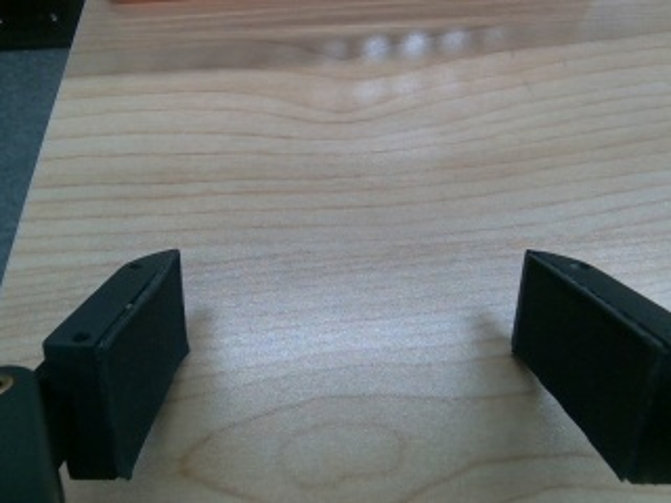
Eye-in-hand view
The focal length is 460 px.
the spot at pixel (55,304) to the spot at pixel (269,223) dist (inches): 2.3
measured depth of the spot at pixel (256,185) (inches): 5.1
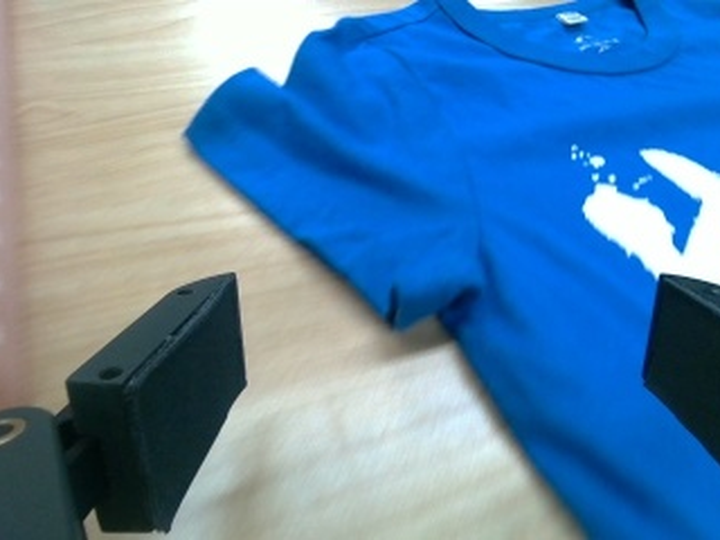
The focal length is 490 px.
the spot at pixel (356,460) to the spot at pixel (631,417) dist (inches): 2.9
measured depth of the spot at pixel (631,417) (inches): 4.8
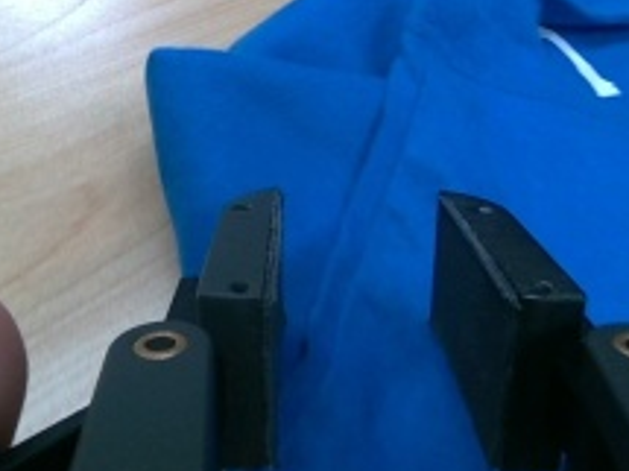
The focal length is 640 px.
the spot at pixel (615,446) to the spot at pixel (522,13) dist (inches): 5.8
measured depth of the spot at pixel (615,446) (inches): 2.4
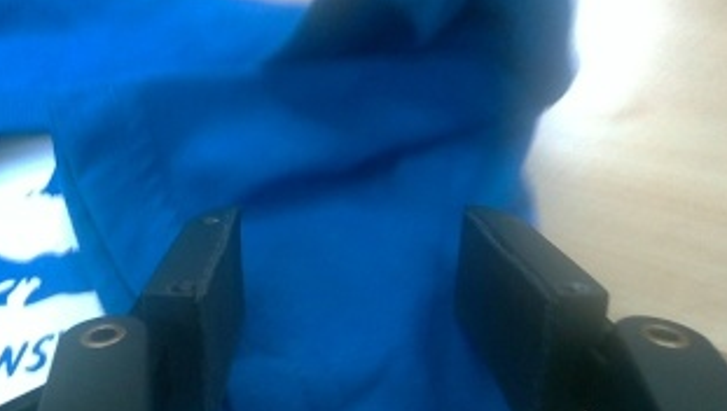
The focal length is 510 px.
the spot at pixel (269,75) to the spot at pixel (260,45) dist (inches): 0.8
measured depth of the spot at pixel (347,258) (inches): 3.8
